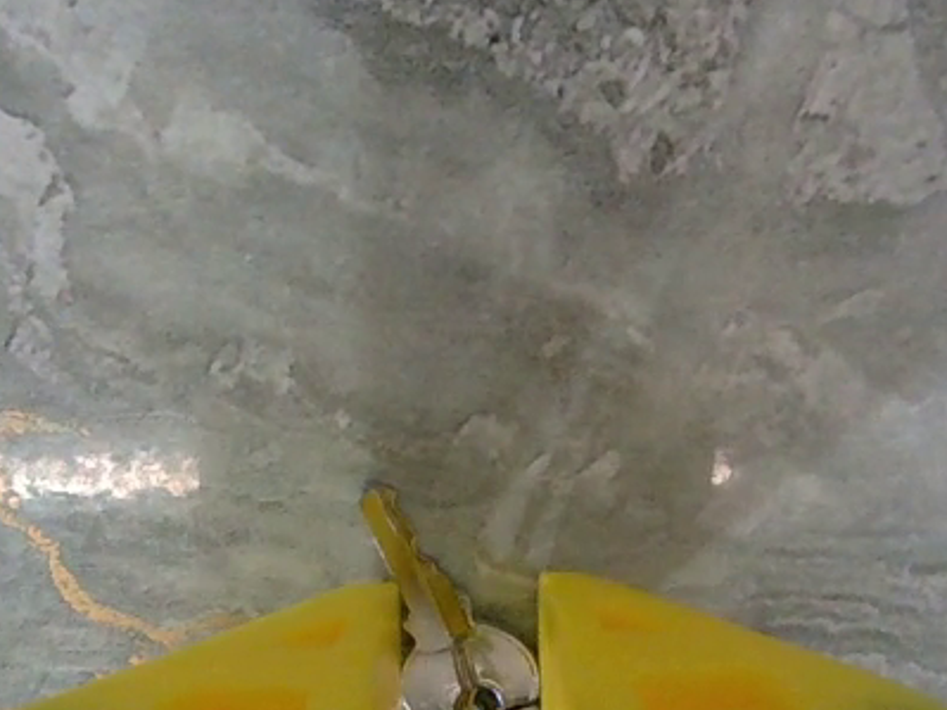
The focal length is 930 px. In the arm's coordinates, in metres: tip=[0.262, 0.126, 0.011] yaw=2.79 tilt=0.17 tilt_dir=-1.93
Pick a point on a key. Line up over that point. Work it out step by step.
Key: at (414, 573)
Spot straight below the gripper: (471, 622)
Error right in the image ≈ -0.005 m
Error up in the image ≈ 0.008 m
Image right, in the arm's axes = (cos(yaw), sin(yaw)) = (cos(2.79), sin(2.79)) = (-0.939, 0.344)
Image up, in the arm's axes = (-sin(yaw), cos(yaw)) = (-0.344, -0.939)
Move = error right · image right + error up · image up = -0.005 · (-0.939, 0.344) + 0.008 · (-0.344, -0.939) = (0.002, -0.009) m
Goal = tip + move = (0.262, 0.126) + (0.002, -0.009) = (0.264, 0.117) m
Distance to move = √(0.002² + (-0.009)²) = 0.009 m
Lined up already (within 0.02 m)? 0.009 < 0.02, so yes
